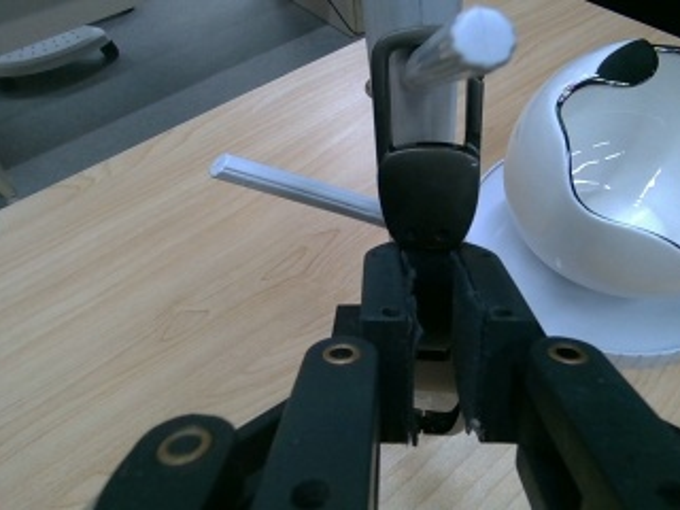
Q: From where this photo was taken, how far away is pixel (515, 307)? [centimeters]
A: 8.0 cm.
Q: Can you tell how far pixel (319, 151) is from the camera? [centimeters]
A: 36.6 cm.
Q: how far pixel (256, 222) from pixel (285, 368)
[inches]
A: 4.5 in.
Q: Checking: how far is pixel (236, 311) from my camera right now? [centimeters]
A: 28.8 cm.
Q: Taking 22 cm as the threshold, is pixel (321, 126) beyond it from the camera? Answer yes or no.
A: Yes.
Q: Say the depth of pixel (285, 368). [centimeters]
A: 26.1 cm.
